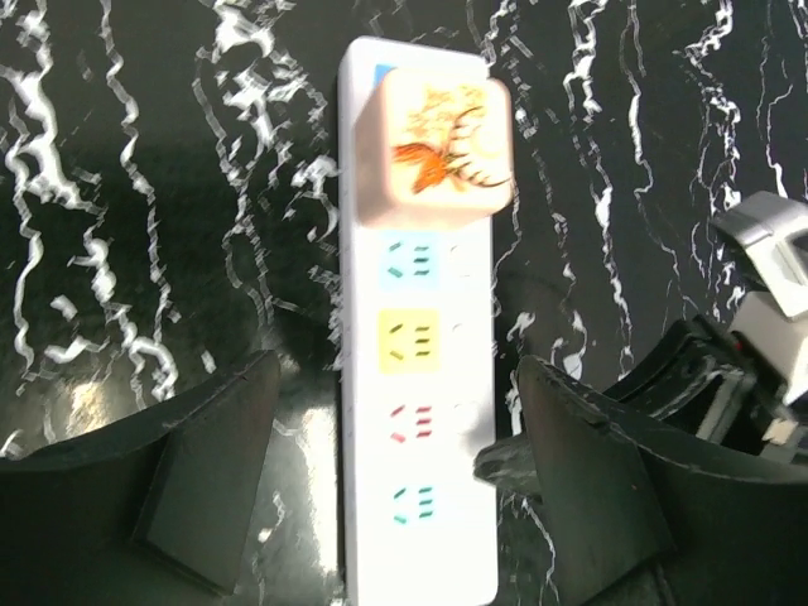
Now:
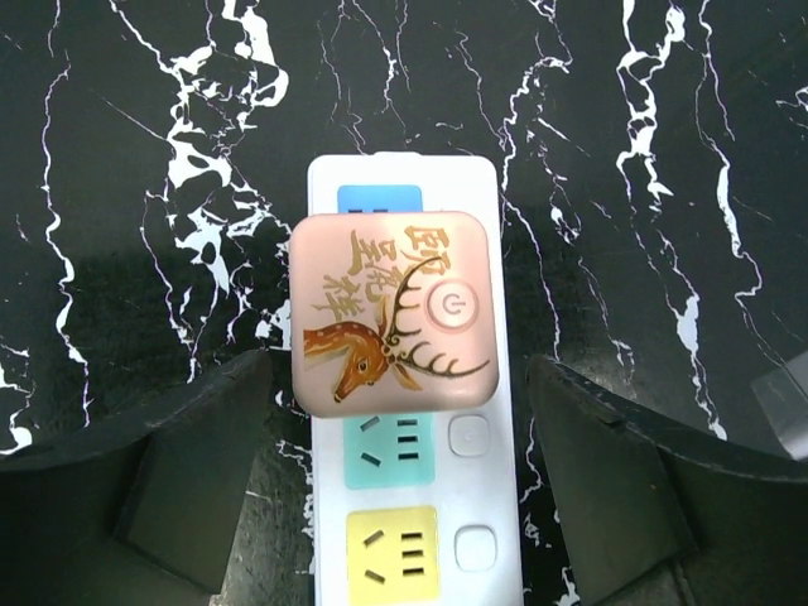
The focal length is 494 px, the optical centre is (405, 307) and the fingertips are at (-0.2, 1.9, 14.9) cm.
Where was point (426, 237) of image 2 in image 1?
[470, 94]
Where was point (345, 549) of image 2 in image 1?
[377, 336]
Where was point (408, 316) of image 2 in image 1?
[459, 143]
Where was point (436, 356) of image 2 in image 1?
[476, 172]
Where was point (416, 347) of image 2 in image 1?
[463, 165]
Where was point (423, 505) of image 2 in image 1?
[431, 309]
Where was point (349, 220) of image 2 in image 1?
[421, 75]
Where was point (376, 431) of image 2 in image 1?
[399, 252]
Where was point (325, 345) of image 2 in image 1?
[407, 156]
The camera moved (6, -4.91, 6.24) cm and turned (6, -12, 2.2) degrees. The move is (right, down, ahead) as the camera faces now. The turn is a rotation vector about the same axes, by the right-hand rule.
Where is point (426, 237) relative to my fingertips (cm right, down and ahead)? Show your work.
In image 1: (470, 94)
Lens distortion: small
Without the rotation = (470, 94) rotated by (-6, 12, -2.2) degrees = (568, 140)
Parallax in x = 568 - 426 = 142 px
Pixels from centre = 568 - 405 = 163 px
Depth = (focal length * move right - pixels from centre * move ahead) / parallax = (494 * 6 - 163 * 6.24) / 142 = (2964 - 1017.12) / 142 = 1946.88 / 142 = 13.7 cm
Right of the camera = (x - centre x) * depth / focal length = (426 - 405) * 13.7 / 494 = 0.6 cm
Down from the camera = (y - centre y) * depth / focal length = (237 - 307) * 13.7 / 494 = -1.9 cm
Offset = (right, down, depth) - fingertips = (0.6, -1.9, 13.7) - (-0.2, 1.9, 14.9) = (0.8, -3.8, -1.2) cm
Between the fingers? no
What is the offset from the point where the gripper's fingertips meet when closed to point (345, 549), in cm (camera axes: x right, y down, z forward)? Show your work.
In image 1: (377, 336)
Lens distortion: small
Without the rotation = (377, 336) rotated by (-6, 12, -2.2) degrees = (484, 388)
Parallax in y = 388 - 549 = -161 px
Pixels from centre = 388 - 307 = 81 px
Depth = (focal length * move down - pixels from centre * move ahead) / parallax = (494 * (-4.91) - 81 * 6.24) / (-161) = (-2425.54 - 505.44) / (-161) = -2930.98 / (-161) = 18.2 cm
Right of the camera: about -2.3 cm
Down from the camera: about 9.1 cm
Offset = (right, down, depth) - fingertips = (-2.3, 9.1, 18.2) - (-0.2, 1.9, 14.9) = (-2.1, 7.2, 3.3) cm
Between the fingers? no
